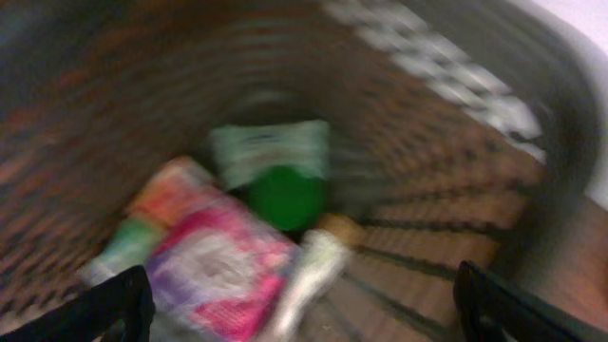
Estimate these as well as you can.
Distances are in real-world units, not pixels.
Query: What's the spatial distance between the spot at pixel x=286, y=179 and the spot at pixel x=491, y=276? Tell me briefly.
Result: approx 295 millimeters
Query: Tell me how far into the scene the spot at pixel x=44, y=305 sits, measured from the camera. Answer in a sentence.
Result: That's 219 millimeters.
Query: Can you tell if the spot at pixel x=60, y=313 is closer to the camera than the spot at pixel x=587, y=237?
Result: yes
